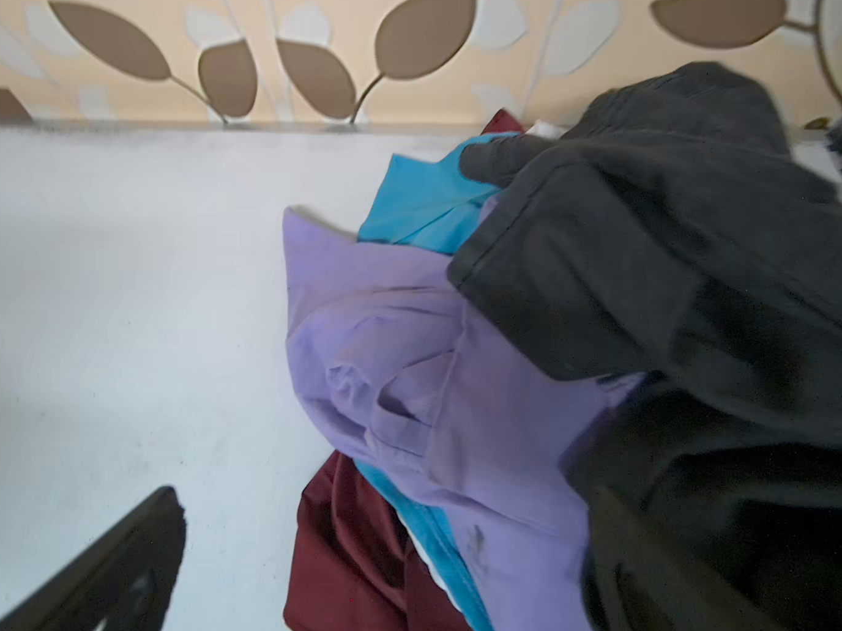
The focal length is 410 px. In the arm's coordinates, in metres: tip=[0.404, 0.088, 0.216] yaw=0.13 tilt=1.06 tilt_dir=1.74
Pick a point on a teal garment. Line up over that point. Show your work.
Teal garment: at (424, 518)
Where the gripper would land: (405, 546)
Error right in the picture: about 0.011 m
Error up in the picture: about 0.013 m
Picture right, in the arm's axes = (cos(yaw), sin(yaw)) = (cos(0.13), sin(0.13)) = (0.992, 0.130)
Picture up, in the arm's axes = (-sin(yaw), cos(yaw)) = (-0.130, 0.992)
Move = error right * picture right + error up * picture up = 0.011 * (0.992, 0.130) + 0.013 * (-0.130, 0.992) = (0.009, 0.014) m
New position = tip + move = (0.404, 0.088) + (0.009, 0.014) = (0.413, 0.102) m
Length of the move = sqrt(0.009^2 + 0.014^2) = 0.017 m
Lined up to begin with (within 0.02 m)? 0.017 < 0.02, so yes
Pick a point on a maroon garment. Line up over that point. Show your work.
Maroon garment: at (367, 599)
Where the gripper would land: (405, 546)
Error right in the picture: about -0.022 m
Error up in the picture: about -0.022 m
Picture right, in the arm's axes = (cos(yaw), sin(yaw)) = (cos(0.13), sin(0.13)) = (0.992, 0.130)
Picture up, in the arm's axes = (-sin(yaw), cos(yaw)) = (-0.130, 0.992)
Move = error right * picture right + error up * picture up = -0.022 * (0.992, 0.130) + (-0.022) * (-0.130, 0.992) = (-0.019, -0.025) m
New position = tip + move = (0.404, 0.088) + (-0.019, -0.025) = (0.385, 0.063) m
Length of the move = sqrt((-0.019)^2 + (-0.025)^2) = 0.031 m
Lined up to begin with (within 0.02 m)? 0.031 >= 0.02, so no
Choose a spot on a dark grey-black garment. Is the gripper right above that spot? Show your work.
Dark grey-black garment: at (669, 252)
Where the gripper would land: (405, 546)
Error right in the picture: about 0.109 m
Error up in the picture: about 0.085 m
Picture right, in the arm's axes = (cos(yaw), sin(yaw)) = (cos(0.13), sin(0.13)) = (0.992, 0.130)
Picture up, in the arm's axes = (-sin(yaw), cos(yaw)) = (-0.130, 0.992)
Move = error right * picture right + error up * picture up = 0.109 * (0.992, 0.130) + 0.085 * (-0.130, 0.992) = (0.097, 0.098) m
New position = tip + move = (0.404, 0.088) + (0.097, 0.098) = (0.501, 0.186) m
Length of the move = sqrt(0.097^2 + 0.098^2) = 0.138 m
Lined up (within 0.02 m)? 0.138 >= 0.02, so no
